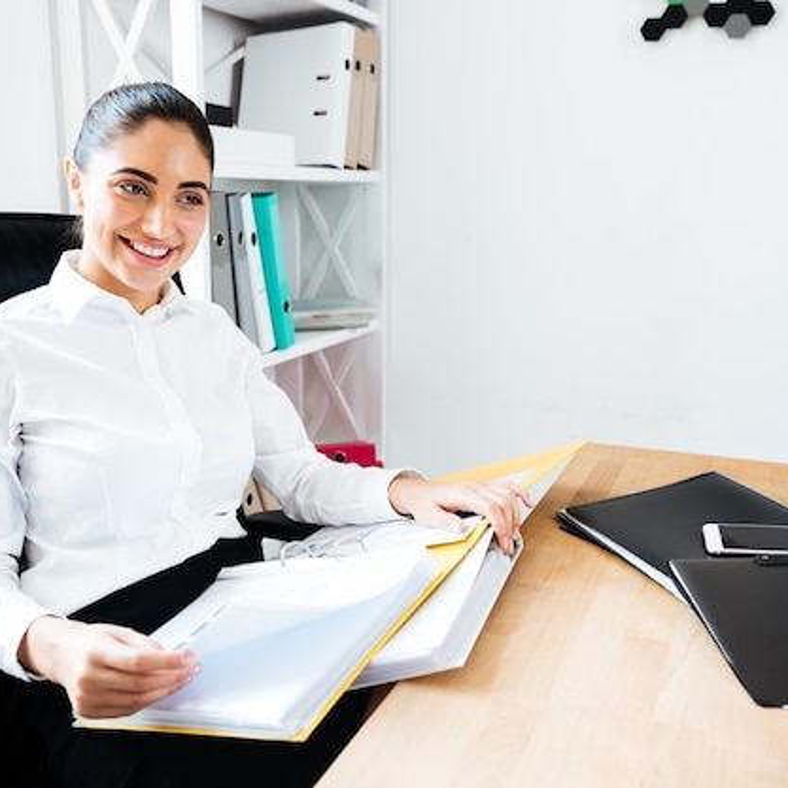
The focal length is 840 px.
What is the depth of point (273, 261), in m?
1.73
